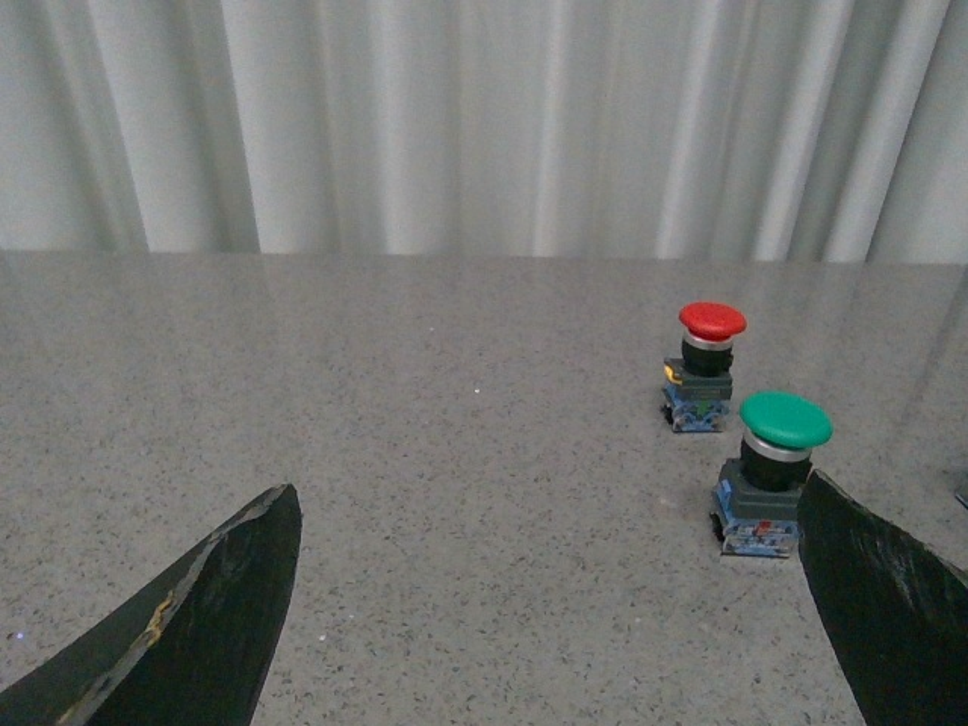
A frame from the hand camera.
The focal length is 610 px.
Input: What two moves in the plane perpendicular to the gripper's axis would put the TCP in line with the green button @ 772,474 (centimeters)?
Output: The gripper should go 12.0 centimeters right and 10.4 centimeters down.
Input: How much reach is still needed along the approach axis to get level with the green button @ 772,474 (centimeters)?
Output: Approx. 13.2 centimeters.
